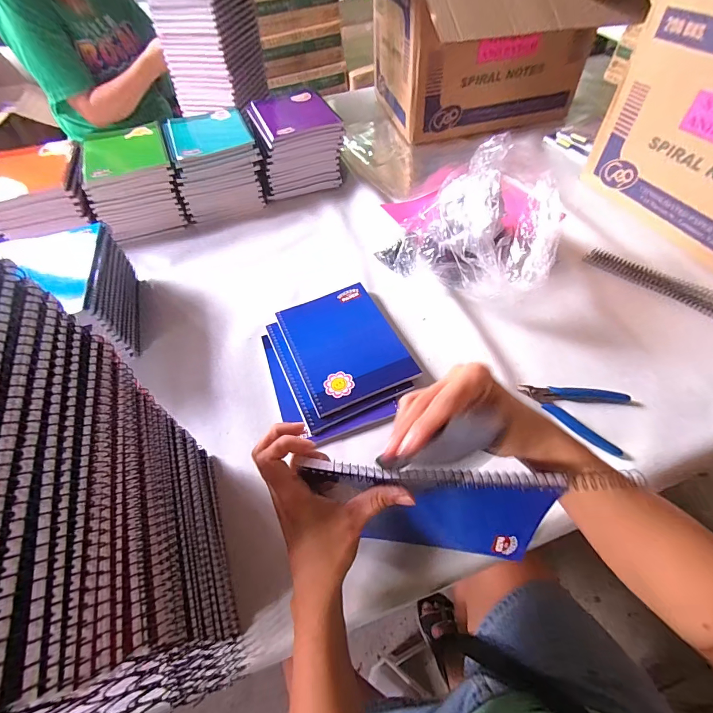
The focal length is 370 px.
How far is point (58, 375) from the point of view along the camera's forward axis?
0.194 metres

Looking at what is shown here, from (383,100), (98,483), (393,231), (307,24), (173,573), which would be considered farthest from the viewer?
(307,24)

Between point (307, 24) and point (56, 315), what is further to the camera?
point (307, 24)

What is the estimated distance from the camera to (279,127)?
73.4 centimetres

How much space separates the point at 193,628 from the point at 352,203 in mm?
703

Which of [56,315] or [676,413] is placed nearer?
[56,315]

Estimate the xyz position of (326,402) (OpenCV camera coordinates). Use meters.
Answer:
(-0.037, 0.058, 0.463)

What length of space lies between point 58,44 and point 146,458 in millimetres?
1156

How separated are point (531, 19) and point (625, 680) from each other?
0.969m

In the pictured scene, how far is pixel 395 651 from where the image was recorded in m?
0.935

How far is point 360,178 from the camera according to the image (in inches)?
31.02

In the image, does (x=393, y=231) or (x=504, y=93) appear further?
(x=504, y=93)

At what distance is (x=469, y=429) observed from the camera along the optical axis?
0.217 metres

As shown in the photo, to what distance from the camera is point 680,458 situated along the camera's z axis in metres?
0.412

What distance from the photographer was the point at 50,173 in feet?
2.353

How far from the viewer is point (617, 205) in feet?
2.166

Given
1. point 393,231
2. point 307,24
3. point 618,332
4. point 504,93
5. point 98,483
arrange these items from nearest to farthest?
1. point 98,483
2. point 618,332
3. point 393,231
4. point 504,93
5. point 307,24

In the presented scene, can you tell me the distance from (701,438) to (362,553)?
40.7cm

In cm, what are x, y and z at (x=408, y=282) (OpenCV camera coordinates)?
(8.5, -12.1, 59.8)

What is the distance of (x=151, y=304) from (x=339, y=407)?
1.264 ft

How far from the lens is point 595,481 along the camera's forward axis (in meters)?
0.276

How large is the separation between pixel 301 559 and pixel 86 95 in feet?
4.047

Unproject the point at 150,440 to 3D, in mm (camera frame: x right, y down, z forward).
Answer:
(-168, 68, 299)
